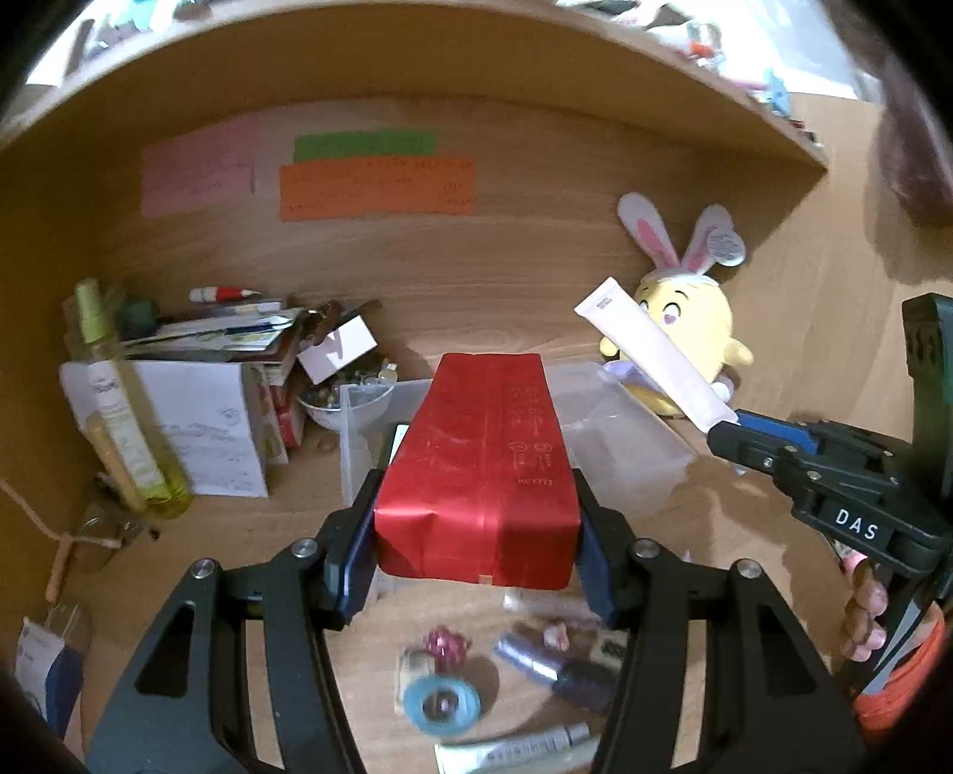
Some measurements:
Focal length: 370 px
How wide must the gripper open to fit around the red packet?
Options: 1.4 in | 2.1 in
2.1 in
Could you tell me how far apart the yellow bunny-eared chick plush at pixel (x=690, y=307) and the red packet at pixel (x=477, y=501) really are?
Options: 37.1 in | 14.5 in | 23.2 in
14.5 in
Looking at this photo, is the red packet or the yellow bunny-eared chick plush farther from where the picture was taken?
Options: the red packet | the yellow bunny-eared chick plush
the yellow bunny-eared chick plush
